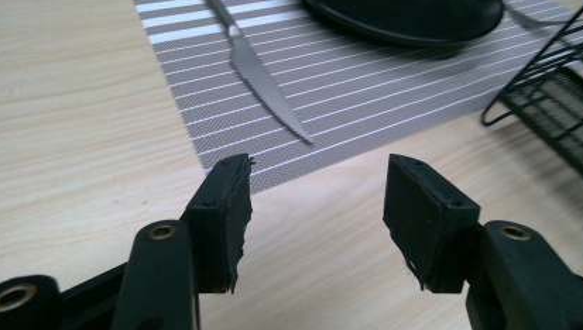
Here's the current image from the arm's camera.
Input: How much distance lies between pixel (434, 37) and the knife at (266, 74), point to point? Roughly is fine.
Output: Looks like 6 inches.
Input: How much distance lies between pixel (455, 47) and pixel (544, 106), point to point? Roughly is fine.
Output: Looks like 4 inches.
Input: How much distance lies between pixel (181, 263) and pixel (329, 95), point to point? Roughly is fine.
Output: Looks like 7 inches.
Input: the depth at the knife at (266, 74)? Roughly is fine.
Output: The depth is 9 inches.
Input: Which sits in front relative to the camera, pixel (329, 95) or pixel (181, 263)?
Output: Pixel (181, 263), I think.
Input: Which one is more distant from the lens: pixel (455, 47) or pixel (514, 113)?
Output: Pixel (455, 47) is the farther one.
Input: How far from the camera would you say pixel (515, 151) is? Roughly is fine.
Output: Depth: 9 inches.
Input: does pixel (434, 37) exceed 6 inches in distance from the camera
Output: Yes.
